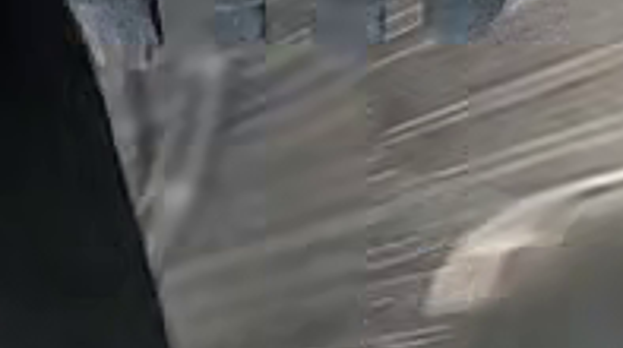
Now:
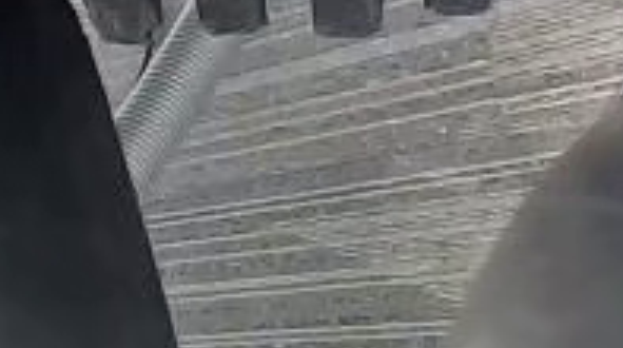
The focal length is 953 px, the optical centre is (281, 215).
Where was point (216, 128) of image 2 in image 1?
[192, 307]
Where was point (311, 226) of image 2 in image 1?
out of view
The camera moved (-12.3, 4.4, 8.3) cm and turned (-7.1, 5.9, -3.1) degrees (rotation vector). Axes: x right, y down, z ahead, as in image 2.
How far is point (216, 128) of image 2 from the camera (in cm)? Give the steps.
Match in image 1: (192, 307)
Lens distortion: small
With the camera's turn undone = (192, 307) rotated by (7.1, -5.9, 3.1) degrees = (90, 181)
Parallax in x = 90 - 216 = -126 px
Pixels from centre = 90 - 281 = -191 px
Depth = (focal length * move right - pixels from centre * move ahead) / parallax = (953 * (-12.3) - (-191) * 8.3) / (-126) = (-11721.9 - (-1585.3)) / (-126) = -10136.6 / (-126) = 80.4 cm
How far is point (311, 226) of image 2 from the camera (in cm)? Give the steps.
Match in image 1: out of view, so can't triangulate
Depth: about 77.4 cm
